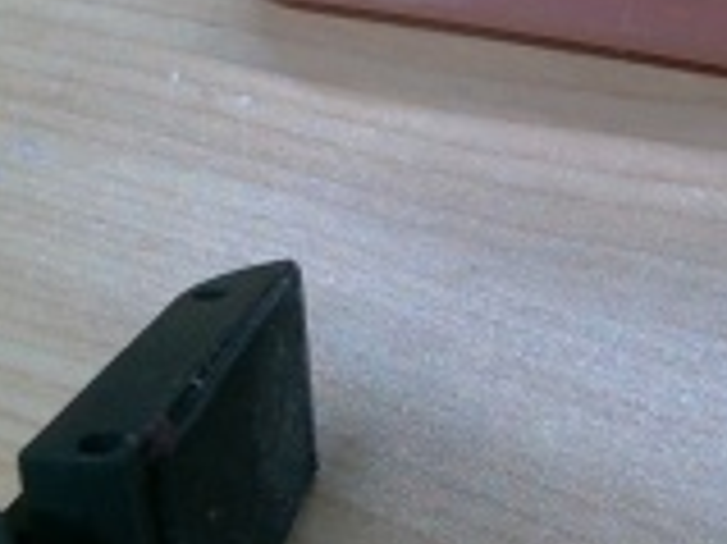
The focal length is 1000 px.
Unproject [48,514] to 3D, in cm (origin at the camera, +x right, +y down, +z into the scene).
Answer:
(-1.9, 1.5, 6.7)

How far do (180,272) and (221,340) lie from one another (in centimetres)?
4.6

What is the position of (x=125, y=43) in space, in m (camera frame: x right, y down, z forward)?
(-0.031, -0.031, 0.143)

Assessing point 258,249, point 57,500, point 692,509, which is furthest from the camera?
point 258,249

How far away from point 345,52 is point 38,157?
0.041 meters

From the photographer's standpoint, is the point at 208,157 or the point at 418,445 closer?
the point at 418,445

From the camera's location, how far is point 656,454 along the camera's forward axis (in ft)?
0.335

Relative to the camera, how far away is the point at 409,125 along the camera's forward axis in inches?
5.05

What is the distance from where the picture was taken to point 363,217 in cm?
12.3

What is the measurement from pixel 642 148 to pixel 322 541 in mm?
60

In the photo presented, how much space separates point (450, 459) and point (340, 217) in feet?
0.111

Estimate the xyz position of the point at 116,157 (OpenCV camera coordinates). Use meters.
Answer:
(-0.030, -0.014, 0.133)

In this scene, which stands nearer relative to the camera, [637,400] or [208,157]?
[637,400]

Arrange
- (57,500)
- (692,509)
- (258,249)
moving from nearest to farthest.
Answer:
(57,500) < (692,509) < (258,249)

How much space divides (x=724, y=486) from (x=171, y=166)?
3.04 inches

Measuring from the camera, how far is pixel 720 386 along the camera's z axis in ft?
0.343

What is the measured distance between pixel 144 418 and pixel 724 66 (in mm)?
87

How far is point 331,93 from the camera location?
13.3 centimetres

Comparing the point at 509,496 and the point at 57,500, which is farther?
the point at 509,496

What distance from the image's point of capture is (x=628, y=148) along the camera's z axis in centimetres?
12.1

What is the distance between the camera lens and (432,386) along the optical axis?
0.111 metres

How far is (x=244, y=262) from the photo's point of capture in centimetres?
12.3

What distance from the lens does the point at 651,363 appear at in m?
0.107
